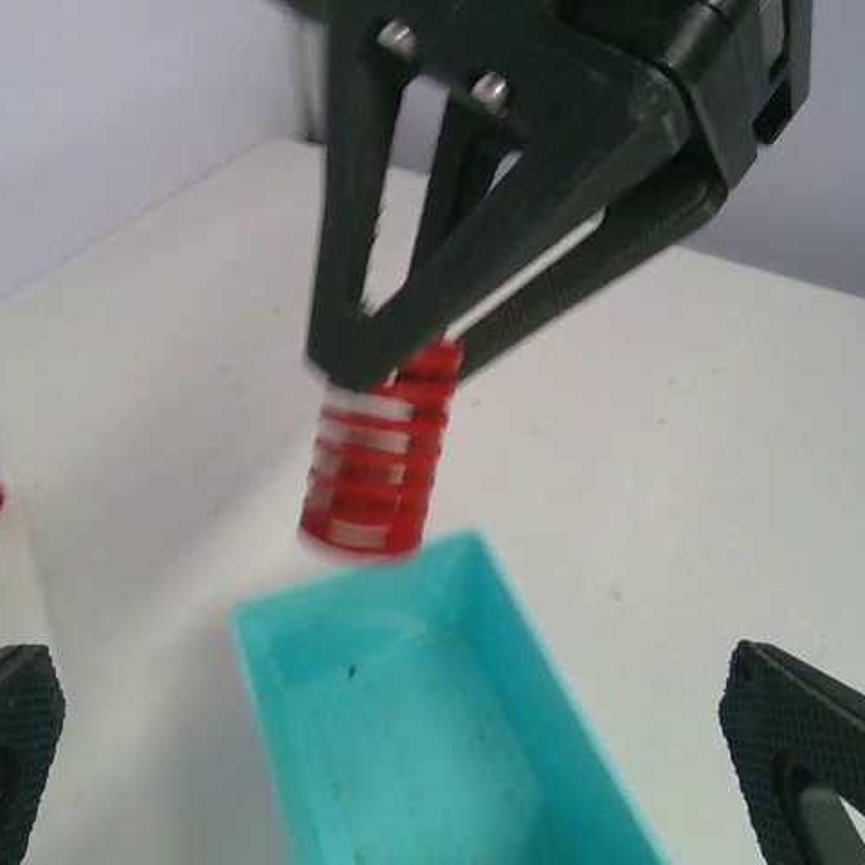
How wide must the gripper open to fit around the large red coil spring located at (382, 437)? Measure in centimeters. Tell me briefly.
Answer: 2.4 centimetres, roughly.
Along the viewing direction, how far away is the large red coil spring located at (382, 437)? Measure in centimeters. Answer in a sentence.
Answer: The large red coil spring located at (382, 437) sits about 13.1 centimetres away.
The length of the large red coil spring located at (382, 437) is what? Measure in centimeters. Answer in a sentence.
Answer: It's 3.4 centimetres long.
